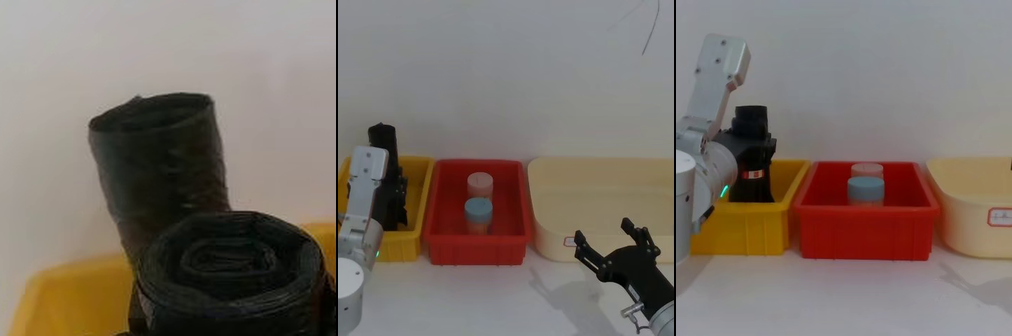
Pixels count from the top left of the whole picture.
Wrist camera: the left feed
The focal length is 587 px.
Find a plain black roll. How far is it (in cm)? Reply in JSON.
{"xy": [164, 165], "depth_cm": 22.2}
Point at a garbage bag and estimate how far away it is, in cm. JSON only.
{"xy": [223, 293], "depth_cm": 15.9}
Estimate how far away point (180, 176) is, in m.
0.227
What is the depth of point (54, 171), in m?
0.328
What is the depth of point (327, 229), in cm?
33.5
